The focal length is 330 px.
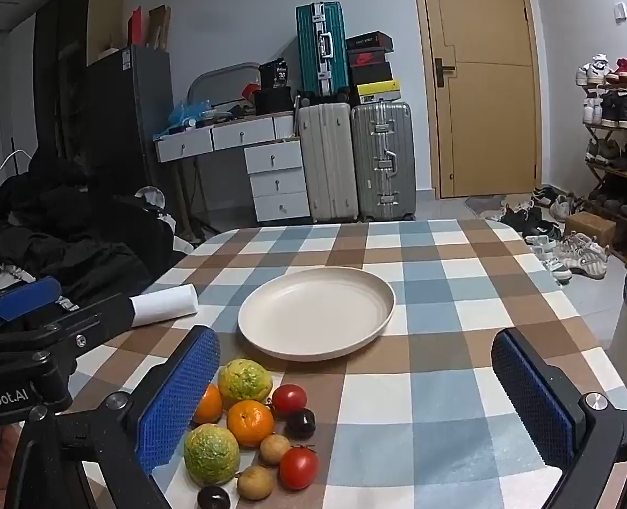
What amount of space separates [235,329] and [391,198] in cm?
176.6

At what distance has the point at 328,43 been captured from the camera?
1.735 meters

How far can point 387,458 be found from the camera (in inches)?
9.15

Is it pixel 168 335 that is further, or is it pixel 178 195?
pixel 178 195

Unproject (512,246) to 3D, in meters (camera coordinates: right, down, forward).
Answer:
(0.369, -0.012, 0.536)

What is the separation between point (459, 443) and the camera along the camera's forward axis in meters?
0.228

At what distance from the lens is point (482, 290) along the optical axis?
1.415 ft

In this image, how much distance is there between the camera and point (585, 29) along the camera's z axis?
1.223 m

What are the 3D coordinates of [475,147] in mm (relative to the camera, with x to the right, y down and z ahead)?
(1256, -844, 2270)

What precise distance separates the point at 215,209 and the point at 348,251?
2209mm

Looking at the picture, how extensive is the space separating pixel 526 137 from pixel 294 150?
1.877 meters

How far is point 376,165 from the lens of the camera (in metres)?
1.958

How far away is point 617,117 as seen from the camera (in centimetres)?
100.8

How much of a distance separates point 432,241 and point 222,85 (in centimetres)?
226.8

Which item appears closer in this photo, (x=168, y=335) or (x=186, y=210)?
(x=168, y=335)

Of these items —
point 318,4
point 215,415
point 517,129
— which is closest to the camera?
point 215,415

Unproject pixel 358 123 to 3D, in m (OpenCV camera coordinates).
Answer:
(0.258, -0.797, 1.880)

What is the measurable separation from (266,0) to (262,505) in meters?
2.806

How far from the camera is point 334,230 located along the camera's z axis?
753 millimetres

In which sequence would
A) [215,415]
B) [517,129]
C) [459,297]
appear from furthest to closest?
1. [517,129]
2. [459,297]
3. [215,415]

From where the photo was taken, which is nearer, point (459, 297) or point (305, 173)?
point (459, 297)

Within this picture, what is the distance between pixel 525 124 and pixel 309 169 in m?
1.802

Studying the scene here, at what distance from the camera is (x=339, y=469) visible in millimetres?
231
